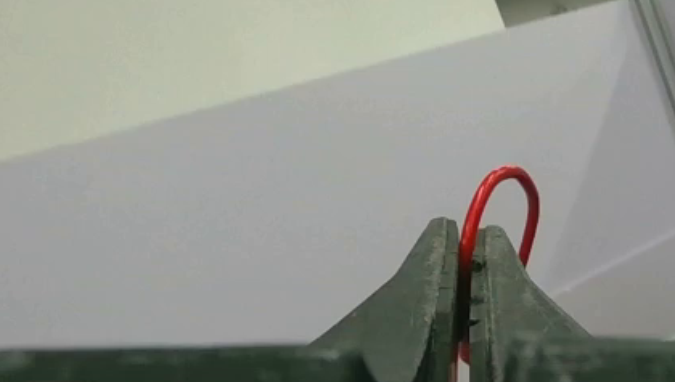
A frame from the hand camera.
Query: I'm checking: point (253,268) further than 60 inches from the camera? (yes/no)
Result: No.
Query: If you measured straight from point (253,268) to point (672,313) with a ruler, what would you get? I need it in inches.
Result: The distance is about 23.7 inches.
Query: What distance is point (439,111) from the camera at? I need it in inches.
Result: 34.3 inches from the camera.
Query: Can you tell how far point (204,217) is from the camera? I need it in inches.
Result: Depth: 30.4 inches.
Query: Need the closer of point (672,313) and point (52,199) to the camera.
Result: The nearer one is point (52,199).
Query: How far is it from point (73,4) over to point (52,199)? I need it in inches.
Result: Around 13.0 inches.
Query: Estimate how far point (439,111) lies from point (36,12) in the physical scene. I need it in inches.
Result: I'd say 20.3 inches.
